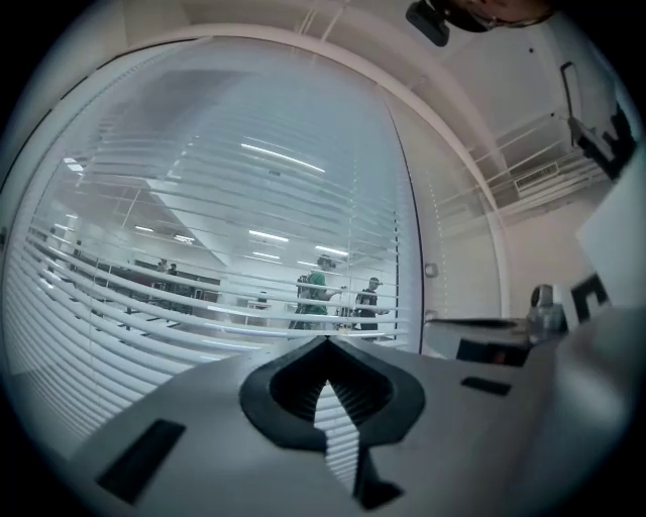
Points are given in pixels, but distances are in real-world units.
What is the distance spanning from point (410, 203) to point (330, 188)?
23.7cm

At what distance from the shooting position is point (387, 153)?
379 millimetres

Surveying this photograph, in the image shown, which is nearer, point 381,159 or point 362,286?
point 362,286

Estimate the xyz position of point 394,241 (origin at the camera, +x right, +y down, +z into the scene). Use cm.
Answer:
(14.9, -3.7, 30.6)

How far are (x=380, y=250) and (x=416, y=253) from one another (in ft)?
0.370

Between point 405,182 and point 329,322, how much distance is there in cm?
41.7

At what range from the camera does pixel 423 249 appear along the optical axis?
12.02 inches

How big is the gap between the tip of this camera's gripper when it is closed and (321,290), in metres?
0.114

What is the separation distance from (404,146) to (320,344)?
64.8cm

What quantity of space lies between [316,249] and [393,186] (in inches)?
10.94

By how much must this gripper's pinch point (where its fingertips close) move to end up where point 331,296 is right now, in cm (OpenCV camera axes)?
(0.3, 0.3, 11.7)

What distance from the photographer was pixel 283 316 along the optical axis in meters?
0.188

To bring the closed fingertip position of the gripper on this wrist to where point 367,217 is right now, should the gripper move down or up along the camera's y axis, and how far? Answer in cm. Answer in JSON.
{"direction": "up", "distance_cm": 13.6}

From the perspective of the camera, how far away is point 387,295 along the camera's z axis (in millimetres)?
269

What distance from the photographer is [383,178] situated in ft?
1.112

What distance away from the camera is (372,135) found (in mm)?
376

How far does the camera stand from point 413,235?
1.097 feet

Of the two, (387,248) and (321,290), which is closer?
(321,290)

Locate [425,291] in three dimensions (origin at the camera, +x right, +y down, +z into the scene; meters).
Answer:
(0.212, 0.068, 0.282)

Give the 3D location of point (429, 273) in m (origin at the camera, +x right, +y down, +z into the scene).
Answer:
(0.224, 0.030, 0.285)

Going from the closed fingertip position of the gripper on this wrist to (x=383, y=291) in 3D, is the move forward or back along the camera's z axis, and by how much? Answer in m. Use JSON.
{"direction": "forward", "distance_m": 0.158}

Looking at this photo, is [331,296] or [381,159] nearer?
[331,296]

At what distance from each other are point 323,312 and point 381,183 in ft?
1.035

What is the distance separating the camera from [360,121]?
0.376 meters

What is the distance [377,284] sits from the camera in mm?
265
